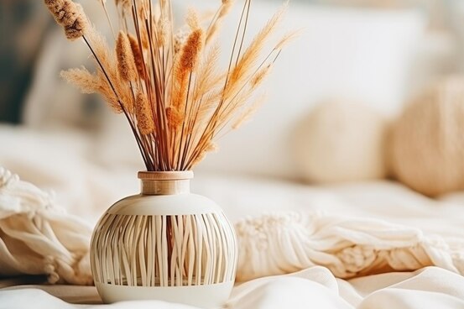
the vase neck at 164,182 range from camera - 117.6 centimeters
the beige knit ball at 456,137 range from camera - 182.5 centimeters
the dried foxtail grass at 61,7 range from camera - 112.7 centimeters
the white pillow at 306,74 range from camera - 200.1 centimeters
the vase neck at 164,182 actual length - 4.9 centimeters
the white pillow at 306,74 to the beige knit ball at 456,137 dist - 30.9 centimeters
